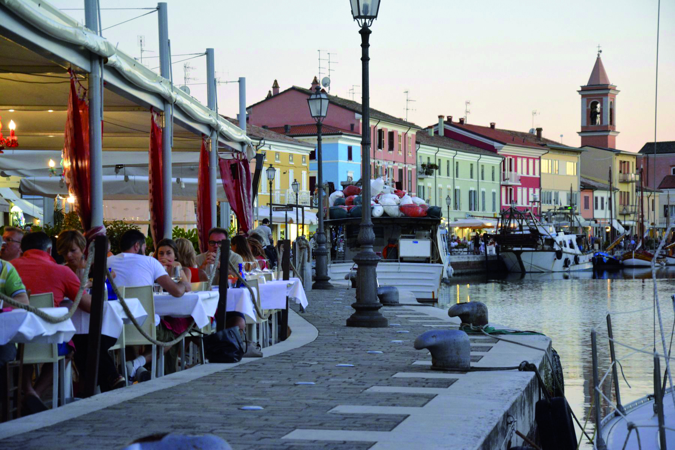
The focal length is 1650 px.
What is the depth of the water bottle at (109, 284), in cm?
1353.9
